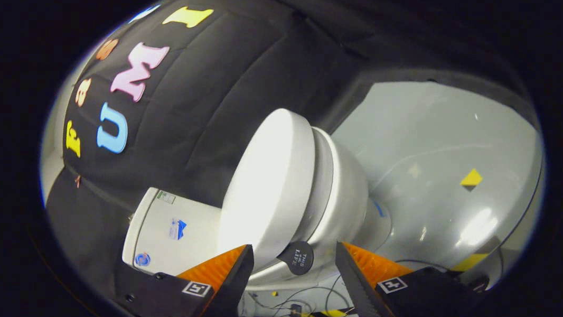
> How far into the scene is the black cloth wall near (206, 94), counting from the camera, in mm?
712 millimetres
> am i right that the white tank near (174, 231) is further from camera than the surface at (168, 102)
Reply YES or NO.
NO
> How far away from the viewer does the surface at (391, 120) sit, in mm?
596 millimetres
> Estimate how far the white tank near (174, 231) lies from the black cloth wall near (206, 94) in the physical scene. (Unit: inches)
26.3 inches
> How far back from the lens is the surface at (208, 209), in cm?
55.3 centimetres
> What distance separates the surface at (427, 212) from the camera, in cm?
32.3 centimetres
